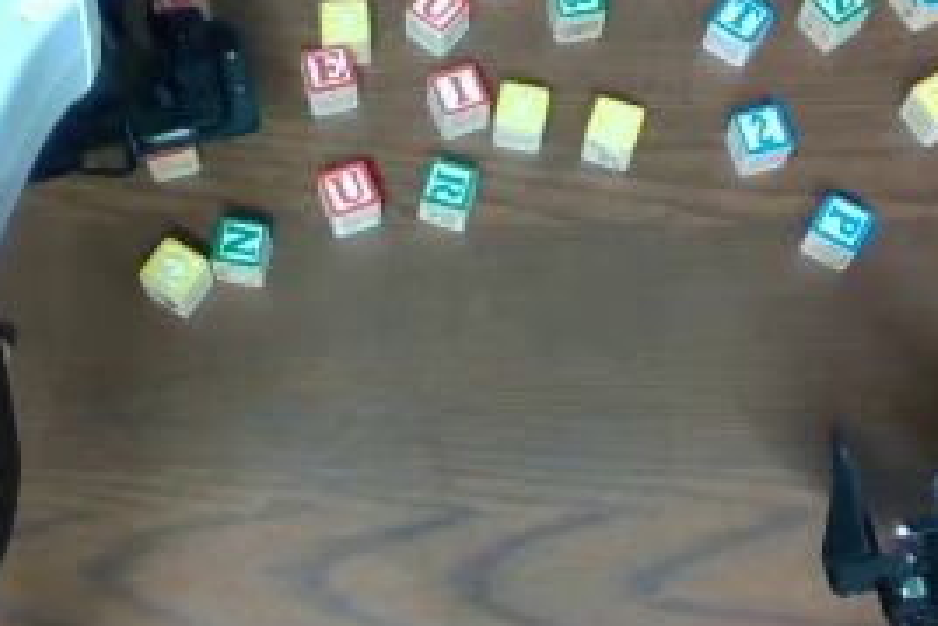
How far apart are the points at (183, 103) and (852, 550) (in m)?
0.402
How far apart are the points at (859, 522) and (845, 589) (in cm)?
3.2
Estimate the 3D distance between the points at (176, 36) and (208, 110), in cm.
4.4
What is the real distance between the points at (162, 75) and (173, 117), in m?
0.029
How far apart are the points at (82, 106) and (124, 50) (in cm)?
5.8
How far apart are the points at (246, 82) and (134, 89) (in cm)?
8.9
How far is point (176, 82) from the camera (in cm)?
83.7
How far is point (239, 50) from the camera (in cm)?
86.1
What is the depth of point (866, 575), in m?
0.719
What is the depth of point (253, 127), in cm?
85.3
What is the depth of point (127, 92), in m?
0.781
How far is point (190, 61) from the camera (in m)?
0.839
